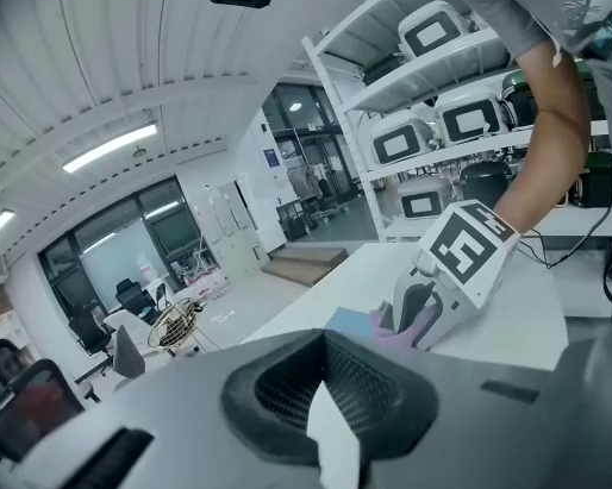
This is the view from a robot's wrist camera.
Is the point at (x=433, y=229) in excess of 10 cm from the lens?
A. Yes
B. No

A. Yes

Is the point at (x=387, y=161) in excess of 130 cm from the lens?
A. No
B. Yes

A. No

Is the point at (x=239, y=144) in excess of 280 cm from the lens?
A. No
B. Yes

B. Yes

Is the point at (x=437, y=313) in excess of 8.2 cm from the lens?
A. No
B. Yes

B. Yes

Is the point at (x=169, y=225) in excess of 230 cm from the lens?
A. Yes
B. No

A. Yes

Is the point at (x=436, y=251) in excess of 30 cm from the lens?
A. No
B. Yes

A. No

